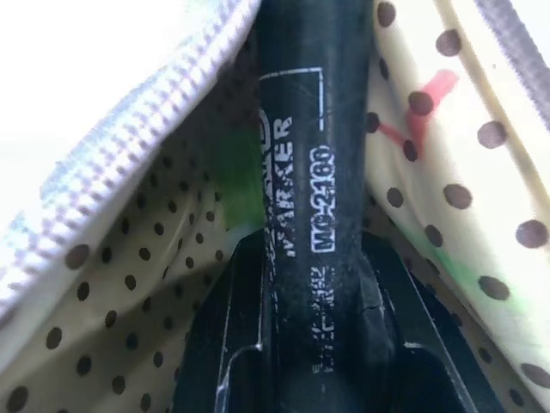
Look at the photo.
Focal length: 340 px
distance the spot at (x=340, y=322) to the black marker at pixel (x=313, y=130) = 3.5 cm
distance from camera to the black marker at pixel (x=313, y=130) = 5.8 cm
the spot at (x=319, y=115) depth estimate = 5.7 cm
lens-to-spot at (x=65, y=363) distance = 7.3 cm
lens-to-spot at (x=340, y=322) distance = 6.3 cm
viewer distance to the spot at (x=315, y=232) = 6.0 cm
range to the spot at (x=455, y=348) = 5.8 cm
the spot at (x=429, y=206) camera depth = 7.2 cm
